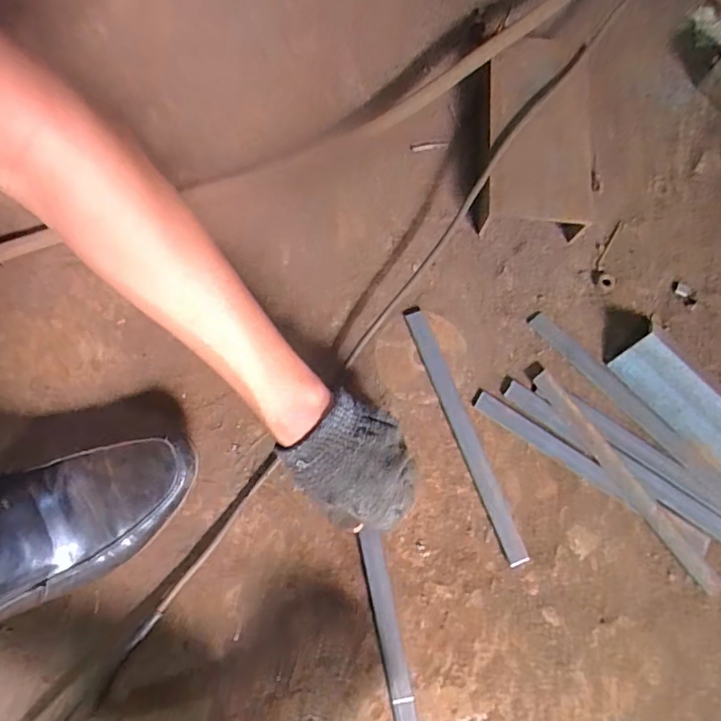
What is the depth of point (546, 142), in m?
0.502
